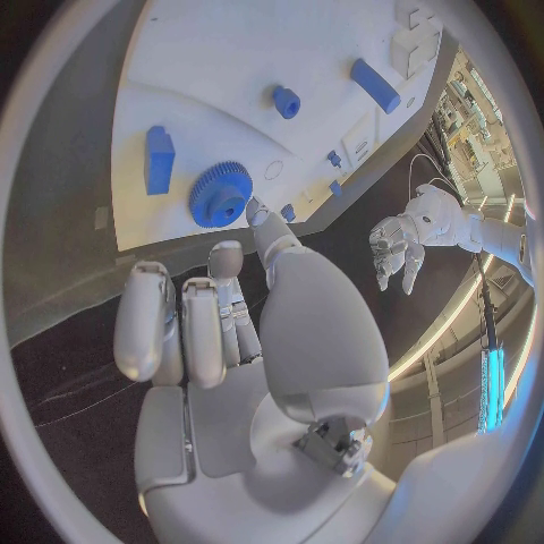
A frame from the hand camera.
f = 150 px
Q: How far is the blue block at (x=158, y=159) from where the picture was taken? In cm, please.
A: Its depth is about 5.1 centimeters.
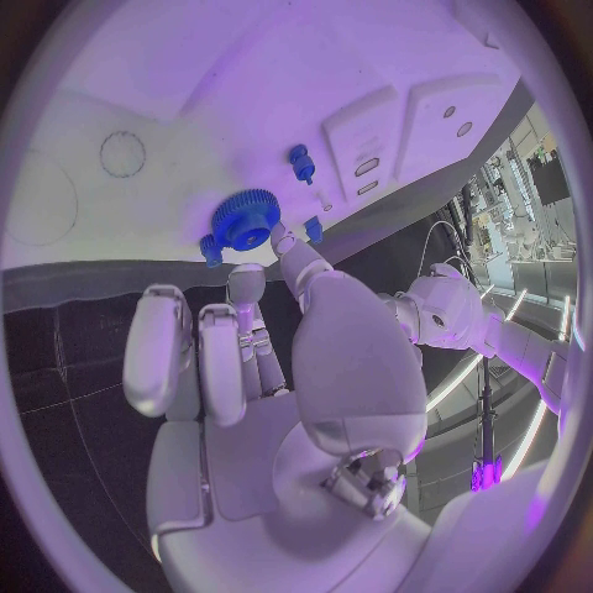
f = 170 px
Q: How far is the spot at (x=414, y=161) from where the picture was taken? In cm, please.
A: Its depth is about 12.7 centimeters.
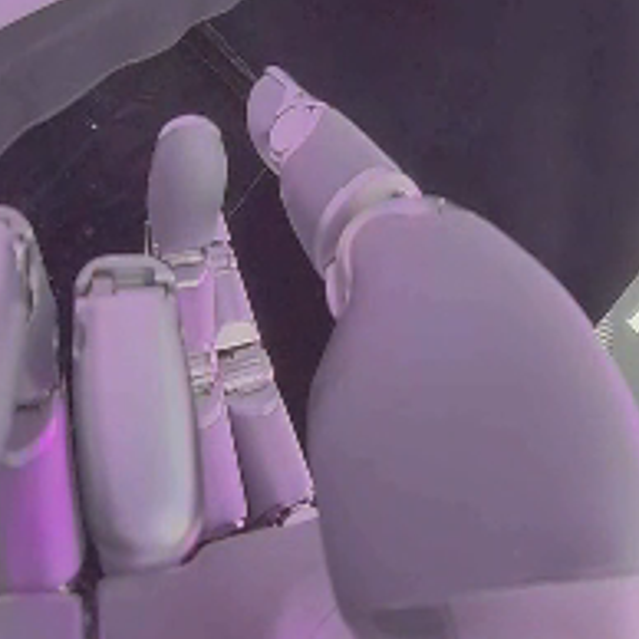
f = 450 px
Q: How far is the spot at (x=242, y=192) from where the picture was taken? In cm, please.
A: Its depth is about 79.3 centimeters.
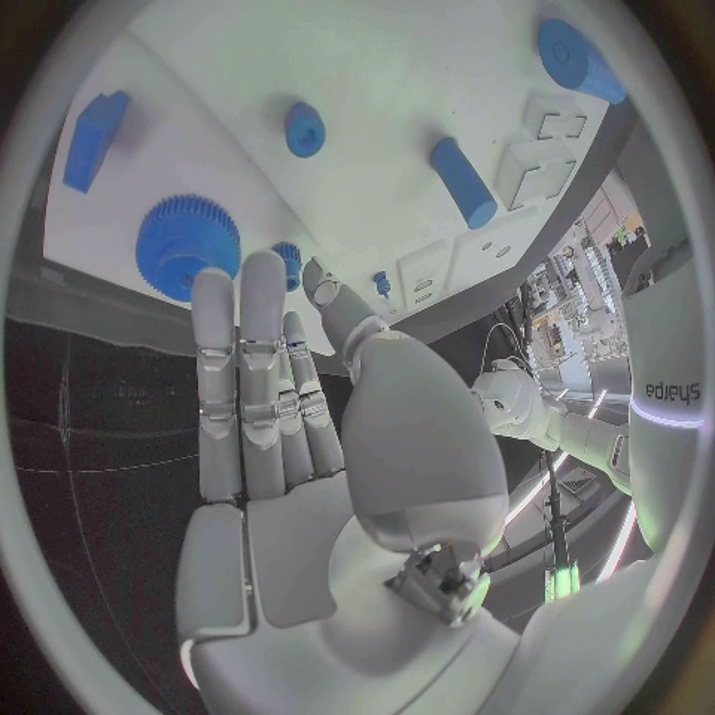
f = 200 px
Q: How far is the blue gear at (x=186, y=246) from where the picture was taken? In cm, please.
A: Its depth is about 6.9 centimeters.
